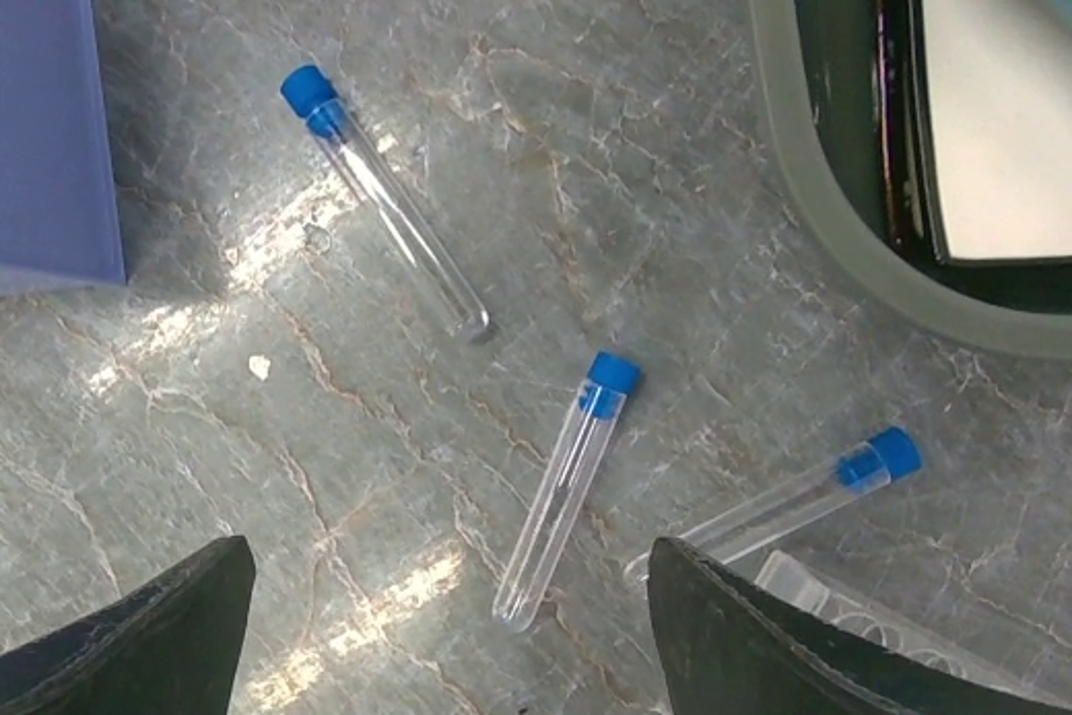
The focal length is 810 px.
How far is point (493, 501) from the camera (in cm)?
23.8
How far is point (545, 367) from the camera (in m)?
0.232
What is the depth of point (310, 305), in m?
0.238
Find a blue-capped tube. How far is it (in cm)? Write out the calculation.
Position in the image: (611, 382)
Edge pixels: (504, 620), (621, 356)
Apparent size = √((621 − 504)² + (620 − 356)²) = 289 px
Physical size ≈ 8.4 cm
Depth = focal length × physical size ÷ apparent size = 810 × 8.4 ÷ 289 = 23.5 cm
